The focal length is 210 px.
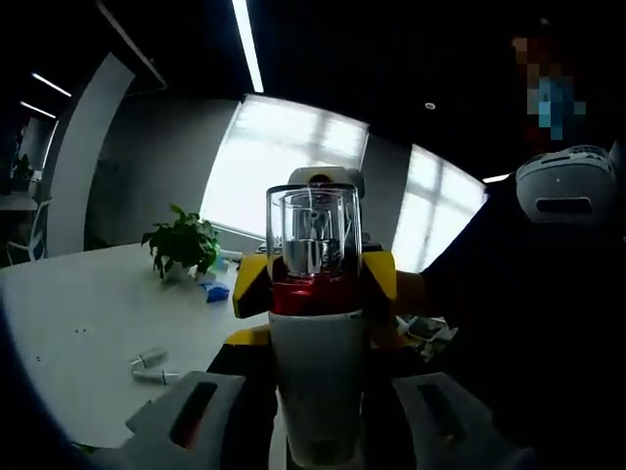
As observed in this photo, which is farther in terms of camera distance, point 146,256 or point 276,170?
point 276,170

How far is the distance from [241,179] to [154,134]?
163.3 cm

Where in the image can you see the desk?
[88, 323]

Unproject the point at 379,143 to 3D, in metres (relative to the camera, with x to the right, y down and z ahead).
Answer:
(0.809, -1.204, 2.449)

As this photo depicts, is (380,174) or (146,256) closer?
(146,256)

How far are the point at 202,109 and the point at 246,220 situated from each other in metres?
1.718

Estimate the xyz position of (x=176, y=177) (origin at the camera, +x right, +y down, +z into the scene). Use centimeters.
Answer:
(-179.6, -73.5, 212.7)

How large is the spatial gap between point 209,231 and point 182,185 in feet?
5.555

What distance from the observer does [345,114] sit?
2.351m

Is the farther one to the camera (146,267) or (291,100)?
(291,100)

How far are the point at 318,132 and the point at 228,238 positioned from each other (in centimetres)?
170.9

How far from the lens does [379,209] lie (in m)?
2.501

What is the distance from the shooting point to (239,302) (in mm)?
72

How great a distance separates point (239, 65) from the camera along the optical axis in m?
1.767

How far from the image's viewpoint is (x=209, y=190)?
2.262 metres

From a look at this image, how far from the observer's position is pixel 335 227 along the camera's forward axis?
75mm

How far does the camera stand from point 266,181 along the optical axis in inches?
93.15

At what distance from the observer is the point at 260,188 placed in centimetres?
236.3
